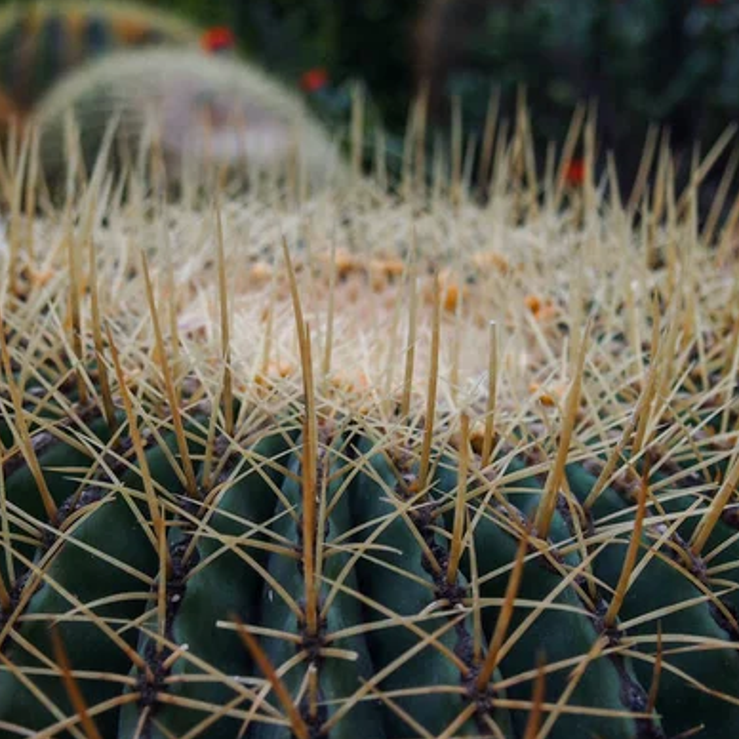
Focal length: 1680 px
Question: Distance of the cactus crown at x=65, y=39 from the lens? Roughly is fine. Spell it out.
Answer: Two hundred fifty-six centimetres.

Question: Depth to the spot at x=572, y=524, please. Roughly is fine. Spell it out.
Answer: One hundred eighteen centimetres.

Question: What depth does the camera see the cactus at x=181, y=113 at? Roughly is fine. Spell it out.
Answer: Two hundred six centimetres.

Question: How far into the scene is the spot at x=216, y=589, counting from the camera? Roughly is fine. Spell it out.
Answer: One hundred fifteen centimetres.

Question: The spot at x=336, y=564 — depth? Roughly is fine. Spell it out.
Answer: One hundred sixteen centimetres.

